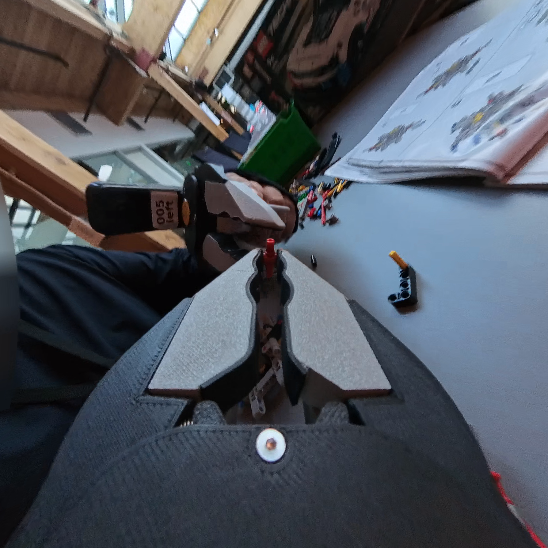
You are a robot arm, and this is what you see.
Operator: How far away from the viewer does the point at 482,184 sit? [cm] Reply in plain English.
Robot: From where the picture was taken, the point at 482,184 is about 17.3 cm away.
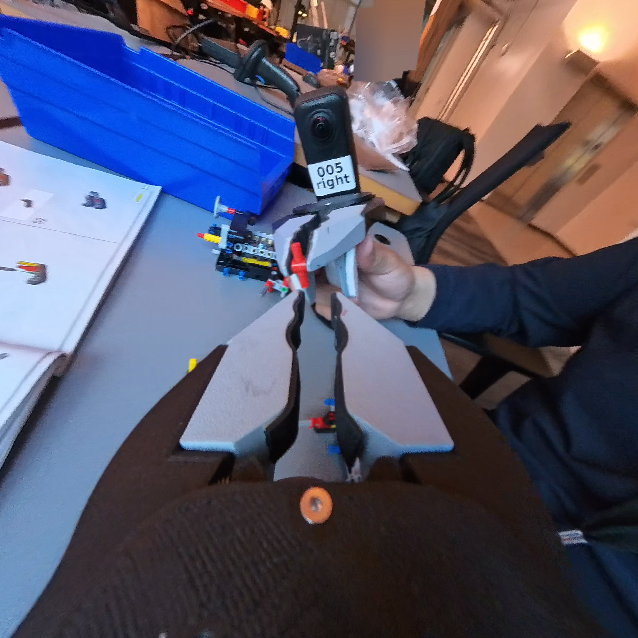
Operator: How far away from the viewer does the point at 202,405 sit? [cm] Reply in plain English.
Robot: From where the picture was taken, the point at 202,405 is about 7.3 cm away.
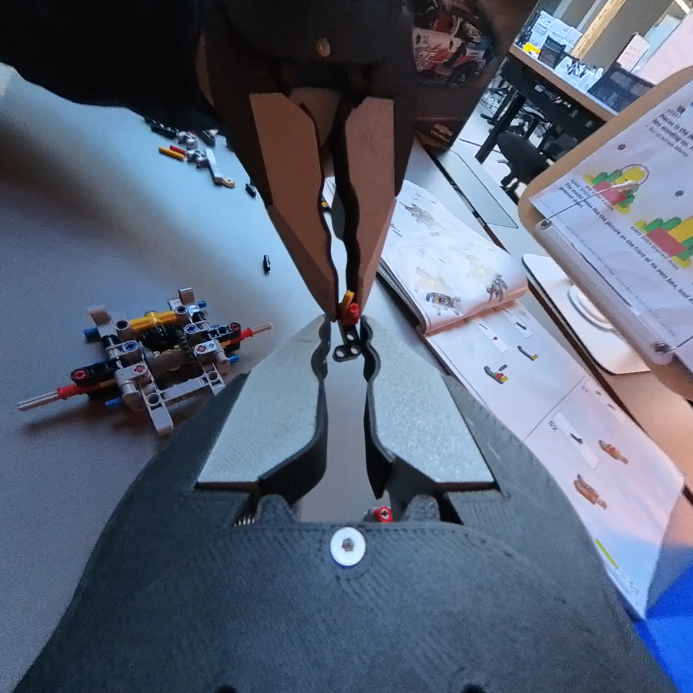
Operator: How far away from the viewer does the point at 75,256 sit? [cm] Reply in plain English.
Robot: From where the picture was taken, the point at 75,256 is about 20.7 cm away.
